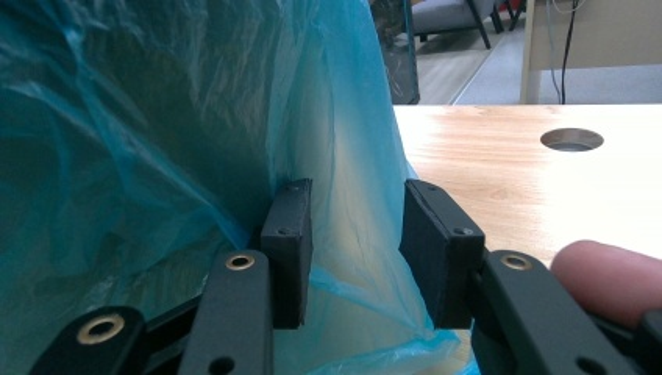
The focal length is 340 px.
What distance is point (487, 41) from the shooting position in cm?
275.4

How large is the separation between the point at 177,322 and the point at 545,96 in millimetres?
1815

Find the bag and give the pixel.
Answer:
(158, 117)

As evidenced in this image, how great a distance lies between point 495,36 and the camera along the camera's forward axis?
2.898 metres

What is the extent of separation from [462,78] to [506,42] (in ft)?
2.611

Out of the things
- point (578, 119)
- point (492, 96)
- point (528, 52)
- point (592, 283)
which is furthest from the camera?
point (492, 96)

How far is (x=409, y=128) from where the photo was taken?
422 mm

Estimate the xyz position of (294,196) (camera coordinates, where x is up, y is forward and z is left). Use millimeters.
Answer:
(-2, 93, 10)

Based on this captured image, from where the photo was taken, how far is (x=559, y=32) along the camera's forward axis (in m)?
1.215

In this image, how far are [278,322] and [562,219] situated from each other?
243 millimetres

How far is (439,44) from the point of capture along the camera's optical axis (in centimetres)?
312.3

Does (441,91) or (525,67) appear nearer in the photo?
(525,67)

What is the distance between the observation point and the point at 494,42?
277.2 cm

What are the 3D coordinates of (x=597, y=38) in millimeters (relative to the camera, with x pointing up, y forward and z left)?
(515, 1165, -923)

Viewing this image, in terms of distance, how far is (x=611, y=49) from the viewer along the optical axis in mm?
1162

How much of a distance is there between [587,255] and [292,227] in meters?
0.061

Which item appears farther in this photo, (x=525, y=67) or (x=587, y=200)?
(x=525, y=67)

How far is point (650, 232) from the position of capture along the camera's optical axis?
217mm
